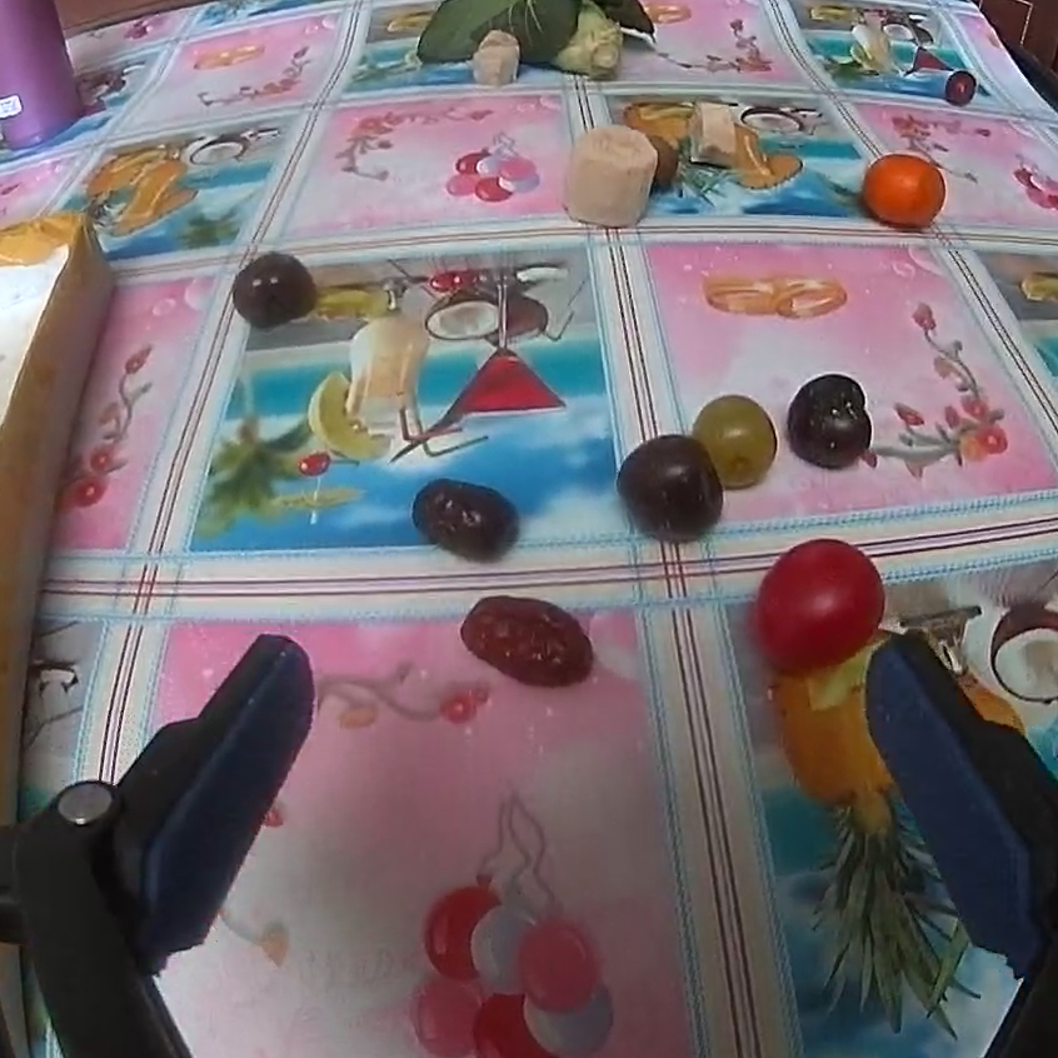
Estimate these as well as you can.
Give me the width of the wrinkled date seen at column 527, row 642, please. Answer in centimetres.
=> 1.9 cm
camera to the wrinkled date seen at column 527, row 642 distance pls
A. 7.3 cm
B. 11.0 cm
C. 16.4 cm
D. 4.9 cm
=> C
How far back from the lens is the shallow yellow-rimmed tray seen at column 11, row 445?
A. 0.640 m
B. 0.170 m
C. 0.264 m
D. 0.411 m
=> B
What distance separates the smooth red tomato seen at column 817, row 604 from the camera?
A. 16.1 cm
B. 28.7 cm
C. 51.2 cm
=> A
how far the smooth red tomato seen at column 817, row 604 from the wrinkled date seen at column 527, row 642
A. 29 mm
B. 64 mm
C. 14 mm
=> B
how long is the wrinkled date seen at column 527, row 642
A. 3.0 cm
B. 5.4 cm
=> A
